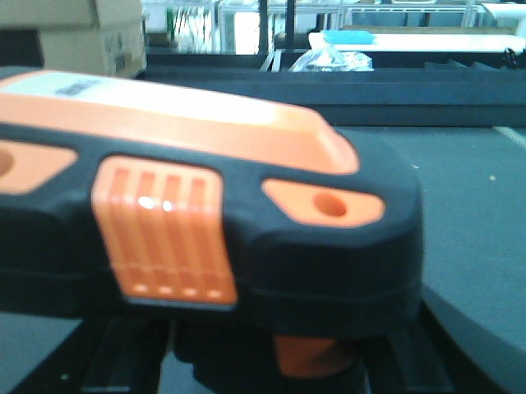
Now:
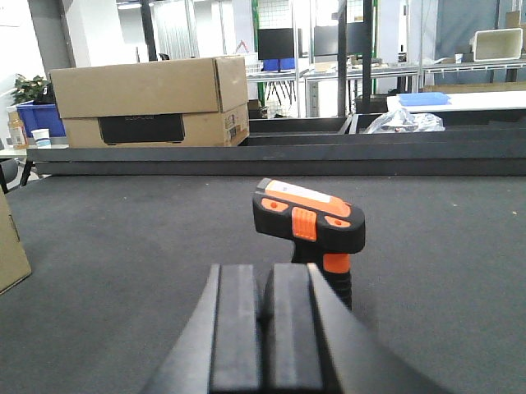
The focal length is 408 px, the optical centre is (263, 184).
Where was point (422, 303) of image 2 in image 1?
hidden
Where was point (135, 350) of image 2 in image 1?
out of view
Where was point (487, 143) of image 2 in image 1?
[449, 85]
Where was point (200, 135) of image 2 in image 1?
[67, 62]
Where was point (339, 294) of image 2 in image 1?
out of view
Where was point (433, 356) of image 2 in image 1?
out of view
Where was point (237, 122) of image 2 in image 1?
[126, 49]
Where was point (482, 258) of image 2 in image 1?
[476, 253]
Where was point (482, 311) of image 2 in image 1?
hidden
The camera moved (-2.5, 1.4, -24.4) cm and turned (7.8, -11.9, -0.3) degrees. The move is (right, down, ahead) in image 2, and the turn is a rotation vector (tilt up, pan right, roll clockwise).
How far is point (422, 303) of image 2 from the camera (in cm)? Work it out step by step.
Same point in image 1: hidden, so can't triangulate
Depth by eye ≈ 49.6 cm
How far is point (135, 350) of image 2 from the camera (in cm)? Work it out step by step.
Same point in image 1: out of view, so can't triangulate
Depth by eye ≈ 46.6 cm
